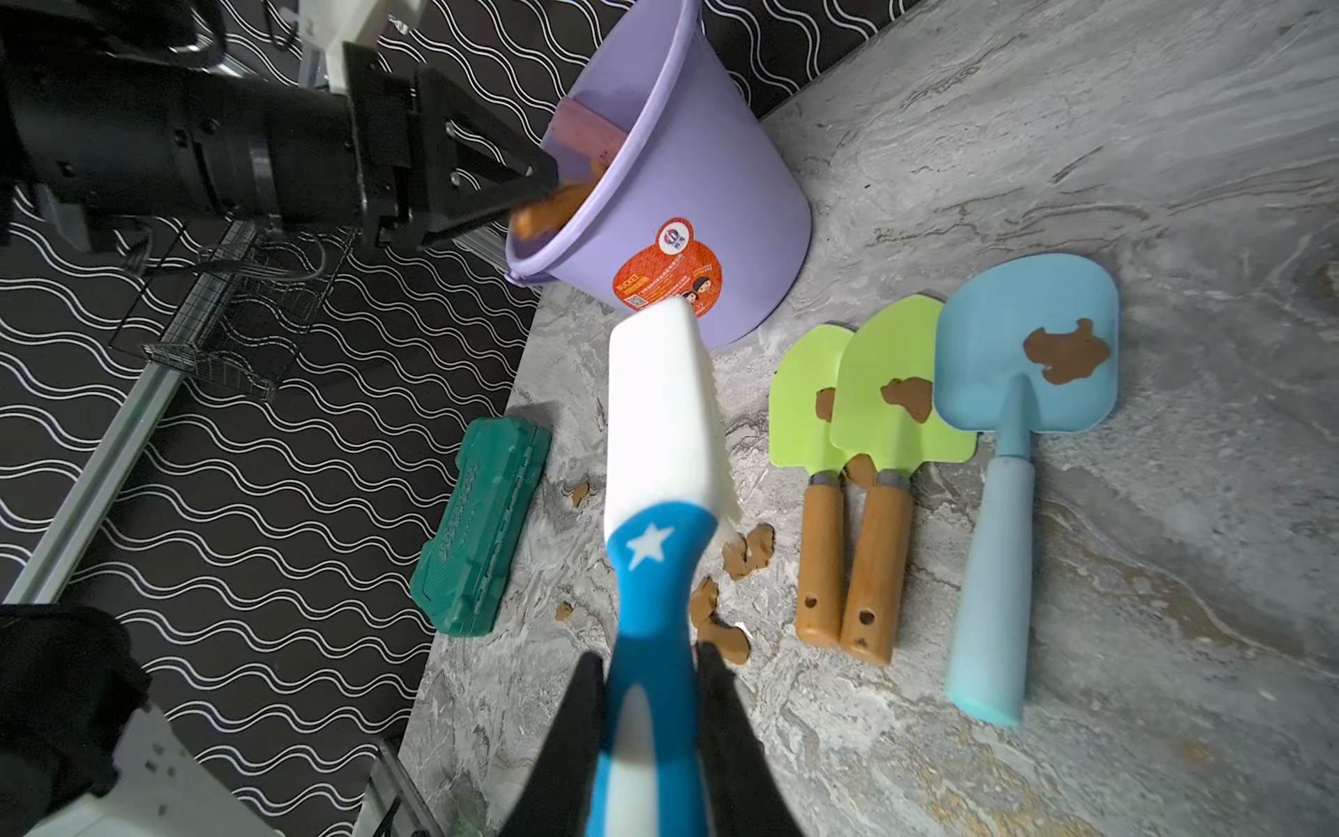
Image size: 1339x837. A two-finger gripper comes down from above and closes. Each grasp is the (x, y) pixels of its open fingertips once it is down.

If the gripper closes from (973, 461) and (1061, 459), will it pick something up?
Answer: Yes

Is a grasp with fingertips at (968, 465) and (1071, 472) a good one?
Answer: Yes

